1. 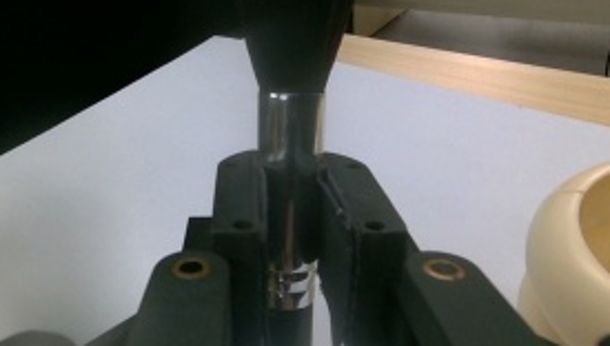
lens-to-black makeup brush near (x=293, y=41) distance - 7.6 centimeters.
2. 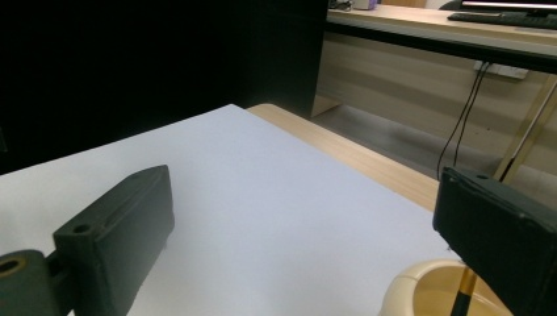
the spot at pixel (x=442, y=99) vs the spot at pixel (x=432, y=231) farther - The spot at pixel (x=442, y=99).
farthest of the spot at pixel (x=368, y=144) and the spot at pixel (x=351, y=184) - The spot at pixel (x=368, y=144).
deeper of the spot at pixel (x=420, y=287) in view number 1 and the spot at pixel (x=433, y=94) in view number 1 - The spot at pixel (x=433, y=94) in view number 1.
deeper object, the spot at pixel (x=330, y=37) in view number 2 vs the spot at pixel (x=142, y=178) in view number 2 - The spot at pixel (x=330, y=37) in view number 2.
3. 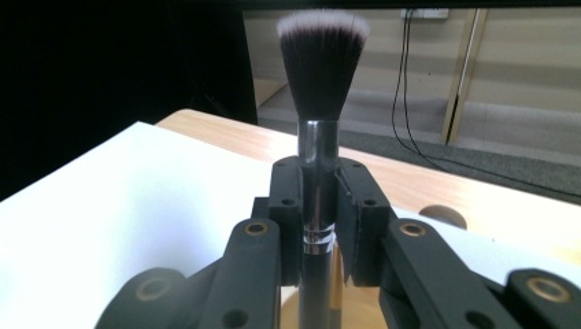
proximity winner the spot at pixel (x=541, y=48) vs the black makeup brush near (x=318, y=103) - The black makeup brush near (x=318, y=103).
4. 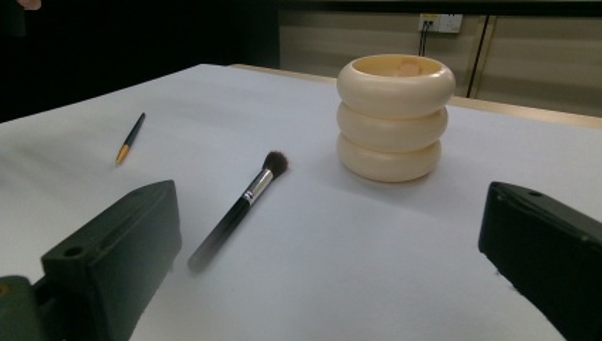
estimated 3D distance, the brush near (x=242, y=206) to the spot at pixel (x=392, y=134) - 14.1 centimeters.
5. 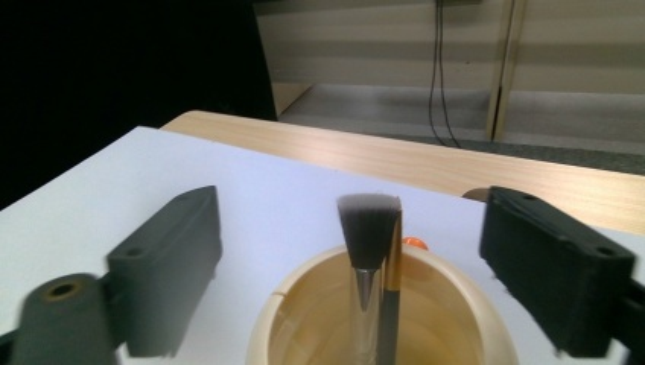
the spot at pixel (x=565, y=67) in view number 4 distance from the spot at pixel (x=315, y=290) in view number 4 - 152.1 centimeters.
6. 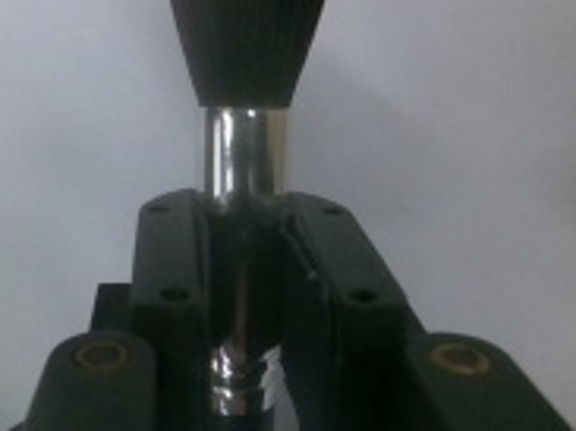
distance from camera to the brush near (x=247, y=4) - 7.5 centimeters.
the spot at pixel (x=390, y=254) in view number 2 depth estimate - 30.8 centimeters.
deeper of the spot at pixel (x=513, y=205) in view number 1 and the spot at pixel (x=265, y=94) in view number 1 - The spot at pixel (x=513, y=205) in view number 1.
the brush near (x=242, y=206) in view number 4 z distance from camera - 26.0 centimeters.
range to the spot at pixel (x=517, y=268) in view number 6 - 14.2 centimeters.
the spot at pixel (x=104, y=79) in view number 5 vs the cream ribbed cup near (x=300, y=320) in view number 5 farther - The spot at pixel (x=104, y=79) in view number 5.
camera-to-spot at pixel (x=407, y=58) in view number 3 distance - 128.9 centimeters.
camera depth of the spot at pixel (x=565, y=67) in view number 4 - 120.3 centimeters.
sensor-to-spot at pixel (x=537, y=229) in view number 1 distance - 18.1 centimeters.
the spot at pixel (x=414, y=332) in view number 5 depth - 18.3 centimeters.
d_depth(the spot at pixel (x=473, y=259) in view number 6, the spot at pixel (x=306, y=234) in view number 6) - 5.4 centimeters.
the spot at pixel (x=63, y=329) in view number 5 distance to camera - 4.9 centimeters.
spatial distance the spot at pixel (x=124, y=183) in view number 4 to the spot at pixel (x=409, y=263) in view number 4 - 27.8 centimeters.
